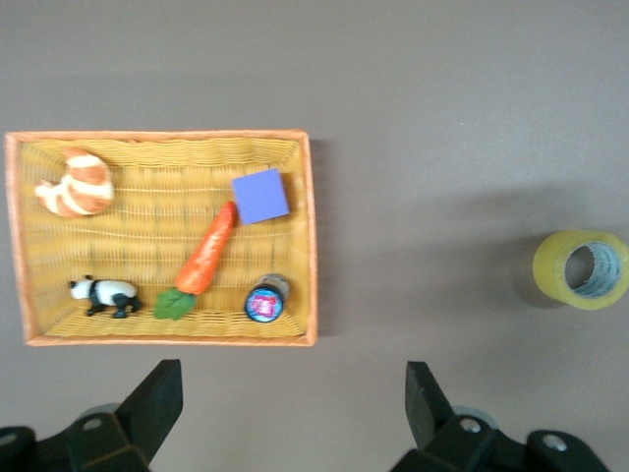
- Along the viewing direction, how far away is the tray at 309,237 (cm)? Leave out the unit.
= 49.0
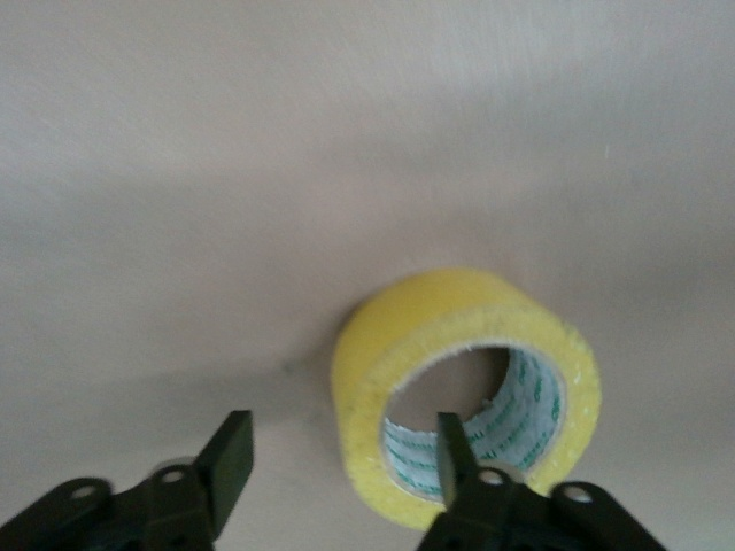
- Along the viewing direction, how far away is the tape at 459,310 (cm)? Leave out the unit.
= 16.5
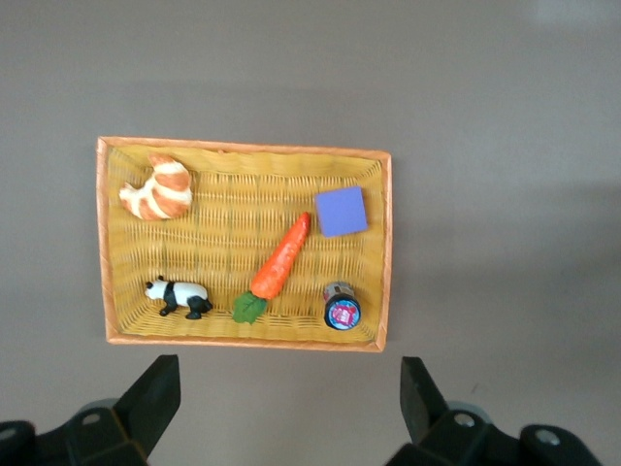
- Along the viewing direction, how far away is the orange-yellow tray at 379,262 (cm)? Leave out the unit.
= 53.1
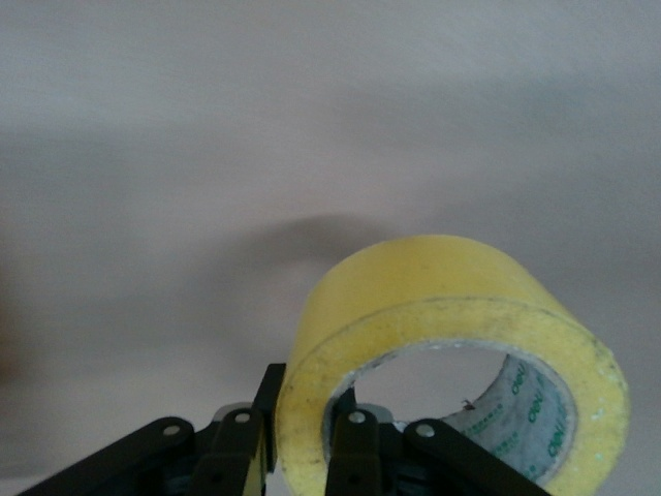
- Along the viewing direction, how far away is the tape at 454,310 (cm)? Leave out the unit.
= 11.1
